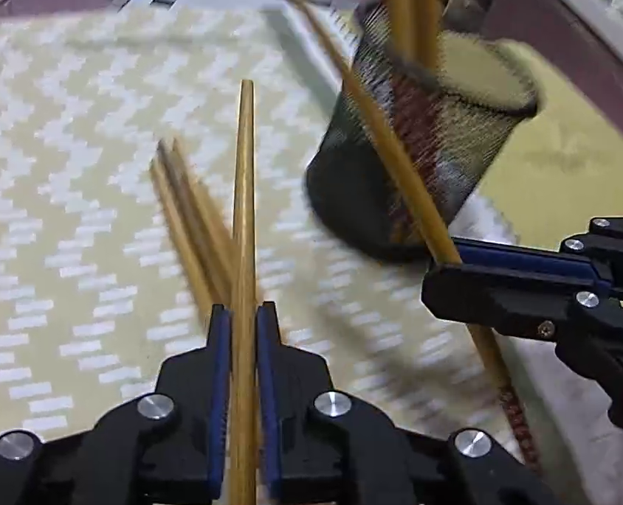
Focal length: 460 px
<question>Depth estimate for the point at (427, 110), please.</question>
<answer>Looks like 6.2 in.</answer>
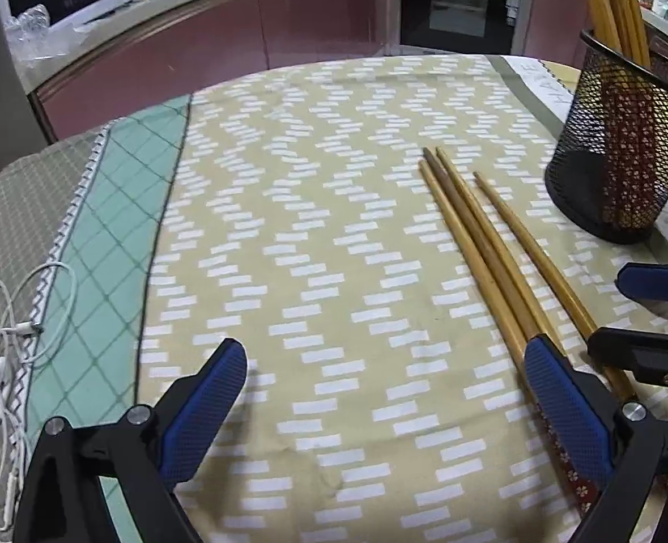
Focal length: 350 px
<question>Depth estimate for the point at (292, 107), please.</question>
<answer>Looks like 9.3 in.</answer>
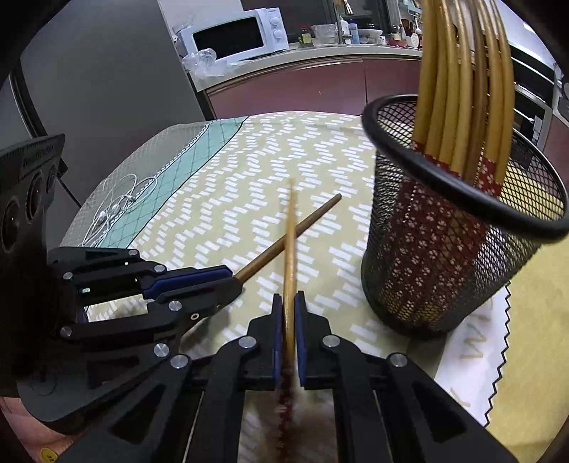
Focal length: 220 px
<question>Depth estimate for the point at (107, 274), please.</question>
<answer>Looks like 3.8 in.</answer>
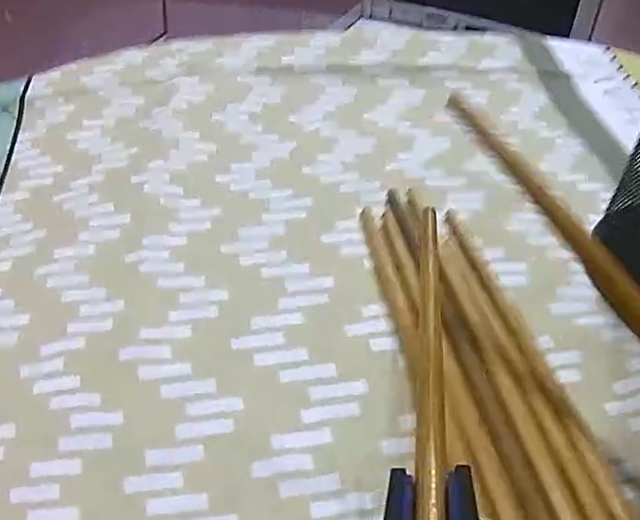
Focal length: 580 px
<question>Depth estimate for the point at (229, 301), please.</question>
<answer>Looks like 7.2 in.</answer>
